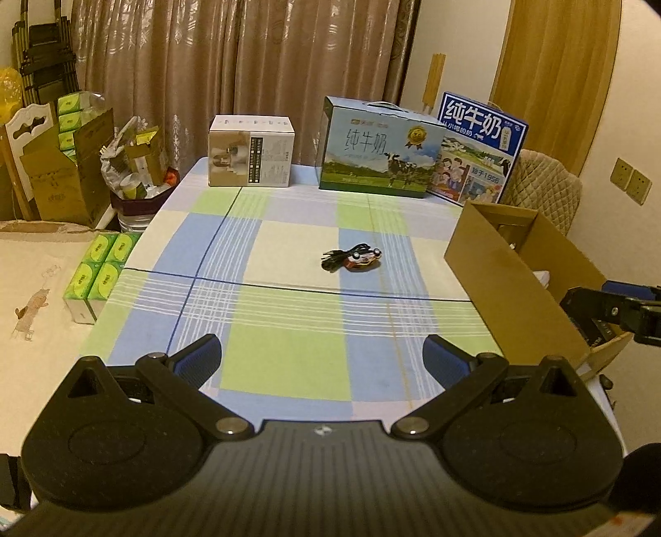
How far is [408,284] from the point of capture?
48.4cm

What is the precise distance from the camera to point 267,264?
473 millimetres

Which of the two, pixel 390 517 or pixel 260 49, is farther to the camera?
pixel 260 49

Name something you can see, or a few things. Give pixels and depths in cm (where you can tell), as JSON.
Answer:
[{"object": "black cord", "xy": [334, 260]}, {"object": "light-blue milk carton", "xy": [378, 151], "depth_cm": 64.5}, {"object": "dark-blue milk carton", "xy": [475, 149], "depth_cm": 65.3}, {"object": "open cardboard box", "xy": [517, 277], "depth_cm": 36.4}, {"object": "white box", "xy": [251, 152], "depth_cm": 60.1}]

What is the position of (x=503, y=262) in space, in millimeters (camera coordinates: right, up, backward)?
(261, 0, -392)

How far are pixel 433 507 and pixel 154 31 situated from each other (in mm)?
1781

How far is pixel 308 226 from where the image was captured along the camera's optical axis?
0.569 meters

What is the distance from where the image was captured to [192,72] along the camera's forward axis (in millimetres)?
1227

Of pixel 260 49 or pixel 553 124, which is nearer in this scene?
pixel 553 124

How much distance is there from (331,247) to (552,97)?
828 mm

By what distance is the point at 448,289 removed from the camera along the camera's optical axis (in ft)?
1.608

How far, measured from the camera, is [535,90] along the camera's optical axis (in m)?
0.627

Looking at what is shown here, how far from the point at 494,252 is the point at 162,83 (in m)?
1.662

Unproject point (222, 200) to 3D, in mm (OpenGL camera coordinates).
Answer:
(-204, 125, -595)

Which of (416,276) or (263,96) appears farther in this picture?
(263,96)

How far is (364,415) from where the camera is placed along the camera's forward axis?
0.303m

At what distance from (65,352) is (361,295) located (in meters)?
0.668

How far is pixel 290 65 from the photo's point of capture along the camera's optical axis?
1.272 m
